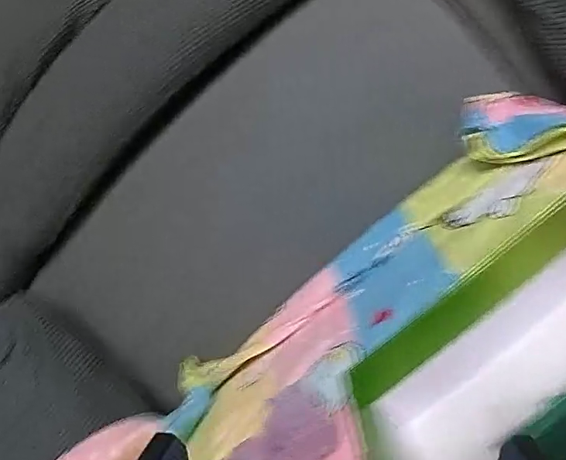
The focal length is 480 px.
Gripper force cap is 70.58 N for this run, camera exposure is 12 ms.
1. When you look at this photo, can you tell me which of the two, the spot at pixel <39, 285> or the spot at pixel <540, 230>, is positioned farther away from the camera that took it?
The spot at pixel <39, 285>.
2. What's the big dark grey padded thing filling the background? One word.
Sofa
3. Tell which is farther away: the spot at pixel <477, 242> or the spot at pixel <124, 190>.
The spot at pixel <124, 190>.
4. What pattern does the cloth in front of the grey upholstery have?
It has patches of pink, blue, yellow and purple.
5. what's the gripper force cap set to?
The gripper force cap is 70.58 N.
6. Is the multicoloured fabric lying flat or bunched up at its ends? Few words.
Bunched up at the ends
